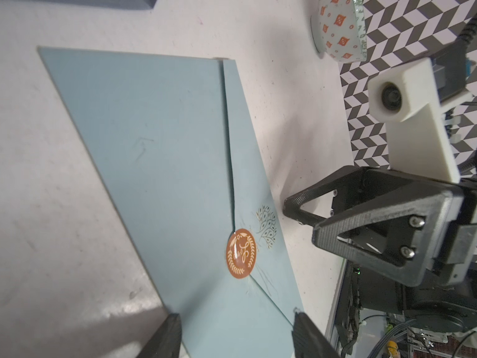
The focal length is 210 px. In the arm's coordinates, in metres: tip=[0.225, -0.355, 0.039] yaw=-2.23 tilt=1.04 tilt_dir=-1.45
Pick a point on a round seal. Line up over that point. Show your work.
Round seal: at (240, 251)
Where the gripper would land: (190, 307)
Offset right in the image ≈ 0.040 m
Offset up in the image ≈ 0.026 m
Image right, in the arm's axes = (cos(yaw), sin(yaw)) = (cos(-2.23), sin(-2.23)) = (-0.612, -0.790)
Image up, in the arm's axes = (-sin(yaw), cos(yaw)) = (0.790, -0.612)
Move = offset right × image right + offset up × image up = 0.040 × (-0.612, -0.790) + 0.026 × (0.790, -0.612) = (-0.004, -0.048) m
Target = tip + move = (0.225, -0.355) + (-0.004, -0.048) = (0.221, -0.403) m
Distance to move = √((-0.004)² + (-0.048)²) = 0.048 m
Lined up before moving (within 0.02 m)? 0.048 ≥ 0.02, so no
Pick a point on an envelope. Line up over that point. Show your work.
Envelope: at (158, 111)
Where the gripper would land: (190, 307)
Offset right in the image ≈ -0.029 m
Offset up in the image ≈ 0.090 m
Image right, in the arm's axes = (cos(yaw), sin(yaw)) = (cos(-2.23), sin(-2.23)) = (-0.612, -0.790)
Image up, in the arm's axes = (-sin(yaw), cos(yaw)) = (0.790, -0.612)
Move = offset right × image right + offset up × image up = -0.029 × (-0.612, -0.790) + 0.090 × (0.790, -0.612) = (0.089, -0.032) m
Target = tip + move = (0.225, -0.355) + (0.089, -0.032) = (0.314, -0.387) m
Distance to move = √(0.089² + (-0.032)²) = 0.095 m
Lined up before moving (within 0.02 m)? 0.095 ≥ 0.02, so no
